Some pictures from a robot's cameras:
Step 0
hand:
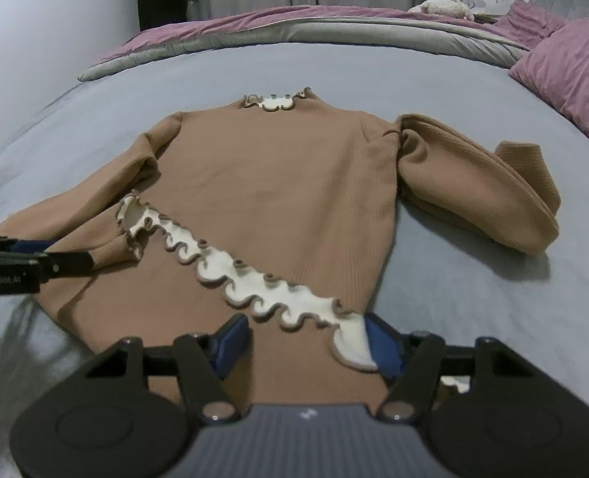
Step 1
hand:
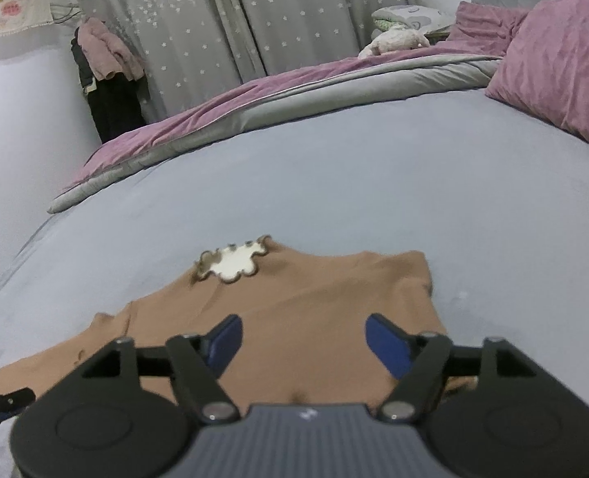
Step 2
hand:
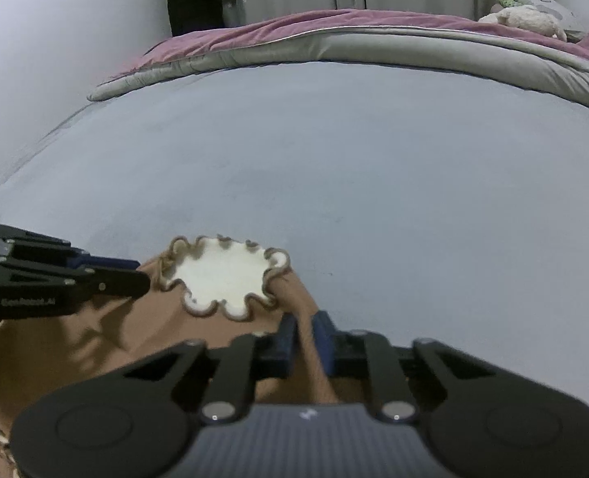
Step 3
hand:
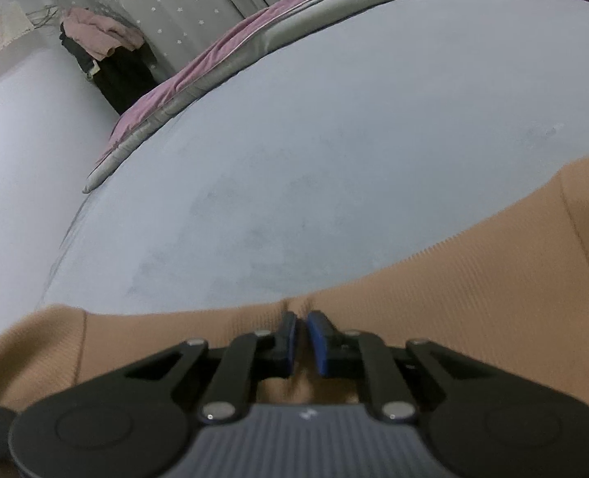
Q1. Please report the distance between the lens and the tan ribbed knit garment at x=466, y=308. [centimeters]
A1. 11.6 cm

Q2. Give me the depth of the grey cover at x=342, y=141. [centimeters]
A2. 27.7 cm

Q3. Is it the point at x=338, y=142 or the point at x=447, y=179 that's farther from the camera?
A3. the point at x=338, y=142

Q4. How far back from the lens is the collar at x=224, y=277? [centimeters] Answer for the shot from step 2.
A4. 17.3 cm

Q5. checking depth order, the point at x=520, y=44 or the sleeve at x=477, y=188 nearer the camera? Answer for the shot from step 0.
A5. the sleeve at x=477, y=188

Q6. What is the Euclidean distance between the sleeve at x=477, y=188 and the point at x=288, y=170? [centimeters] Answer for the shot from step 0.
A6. 17.0 cm

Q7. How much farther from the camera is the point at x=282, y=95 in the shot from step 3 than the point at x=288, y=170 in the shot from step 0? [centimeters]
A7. 16.6 cm

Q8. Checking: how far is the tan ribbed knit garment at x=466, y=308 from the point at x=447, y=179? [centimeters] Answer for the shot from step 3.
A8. 10.4 cm

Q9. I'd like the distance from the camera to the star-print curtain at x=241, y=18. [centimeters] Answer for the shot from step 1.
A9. 172.9 cm

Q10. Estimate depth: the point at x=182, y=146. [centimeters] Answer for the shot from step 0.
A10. 34.3 cm

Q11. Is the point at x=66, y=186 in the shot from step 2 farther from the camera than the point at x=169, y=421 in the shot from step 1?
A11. yes

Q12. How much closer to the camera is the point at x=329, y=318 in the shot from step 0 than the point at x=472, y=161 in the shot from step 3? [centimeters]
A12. 3.4 cm

